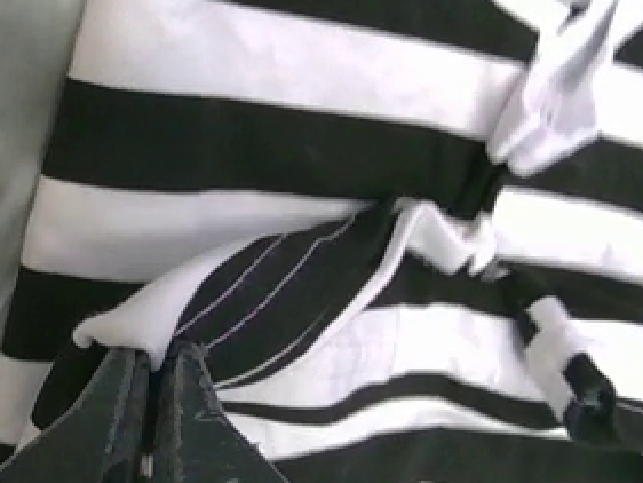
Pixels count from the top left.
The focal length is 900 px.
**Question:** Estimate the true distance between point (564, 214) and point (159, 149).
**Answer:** Just about 12.3 cm.

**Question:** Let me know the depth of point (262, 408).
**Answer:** I'd say 19.7 cm.

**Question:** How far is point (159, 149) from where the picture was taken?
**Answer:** Its depth is about 18.0 cm.

